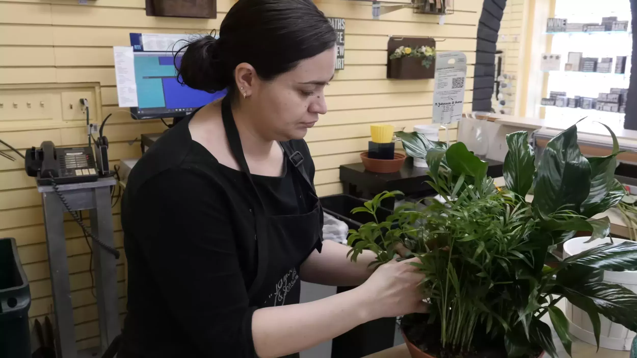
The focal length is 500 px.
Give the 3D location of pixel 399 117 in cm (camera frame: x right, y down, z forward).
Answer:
(56, -43, 347)

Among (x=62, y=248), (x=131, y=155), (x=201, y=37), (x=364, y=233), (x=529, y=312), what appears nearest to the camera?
(x=529, y=312)

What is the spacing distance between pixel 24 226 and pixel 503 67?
595cm

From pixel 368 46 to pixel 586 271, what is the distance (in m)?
2.52

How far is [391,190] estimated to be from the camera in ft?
9.43

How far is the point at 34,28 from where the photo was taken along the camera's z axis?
7.35 feet

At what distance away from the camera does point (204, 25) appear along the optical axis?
265cm

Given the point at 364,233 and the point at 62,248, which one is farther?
the point at 62,248

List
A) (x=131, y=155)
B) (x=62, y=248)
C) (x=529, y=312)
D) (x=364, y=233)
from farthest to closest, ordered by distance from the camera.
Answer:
(x=131, y=155) > (x=62, y=248) > (x=364, y=233) > (x=529, y=312)

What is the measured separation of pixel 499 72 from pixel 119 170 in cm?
522

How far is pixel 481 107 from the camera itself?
463 centimetres

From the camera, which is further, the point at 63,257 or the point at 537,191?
the point at 63,257

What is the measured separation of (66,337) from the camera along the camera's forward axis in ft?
7.17

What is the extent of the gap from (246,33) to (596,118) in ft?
18.8

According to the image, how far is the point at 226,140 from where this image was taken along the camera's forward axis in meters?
1.21

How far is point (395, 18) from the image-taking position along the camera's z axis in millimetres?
3268

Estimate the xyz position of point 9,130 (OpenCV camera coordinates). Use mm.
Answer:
(-1416, -222, 2273)

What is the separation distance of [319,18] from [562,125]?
8.49 ft

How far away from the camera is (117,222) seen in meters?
2.63

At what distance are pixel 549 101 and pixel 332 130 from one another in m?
4.31

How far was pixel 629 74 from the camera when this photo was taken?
501cm

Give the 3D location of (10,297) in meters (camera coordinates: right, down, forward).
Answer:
(-1.08, 0.42, 1.75)
